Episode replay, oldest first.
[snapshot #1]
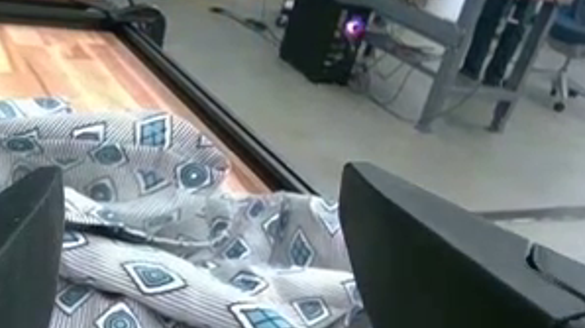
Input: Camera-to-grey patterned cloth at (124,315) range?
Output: Its depth is about 22.3 cm.
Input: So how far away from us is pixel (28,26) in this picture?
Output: 71.1 cm.
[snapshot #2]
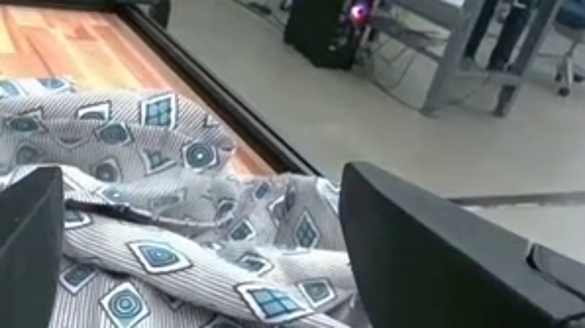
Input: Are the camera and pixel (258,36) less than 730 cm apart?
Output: yes
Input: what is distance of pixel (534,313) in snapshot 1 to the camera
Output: The depth is 7.0 cm.
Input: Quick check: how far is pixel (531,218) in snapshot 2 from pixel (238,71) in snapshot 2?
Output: Somewhere around 139.7 cm.
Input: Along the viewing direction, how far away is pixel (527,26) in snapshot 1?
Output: The camera is 356.5 cm from pixel (527,26) in snapshot 1.
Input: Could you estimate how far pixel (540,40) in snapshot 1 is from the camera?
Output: The depth is 358.1 cm.
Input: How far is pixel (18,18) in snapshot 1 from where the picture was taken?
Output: Somewhere near 71.1 cm.
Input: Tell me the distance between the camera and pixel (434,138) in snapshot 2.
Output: I'd estimate 312.8 cm.
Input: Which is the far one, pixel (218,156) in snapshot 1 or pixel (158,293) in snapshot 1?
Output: It would be pixel (218,156) in snapshot 1.
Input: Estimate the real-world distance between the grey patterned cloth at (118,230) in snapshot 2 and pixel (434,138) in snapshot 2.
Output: It comes to 297.9 cm.
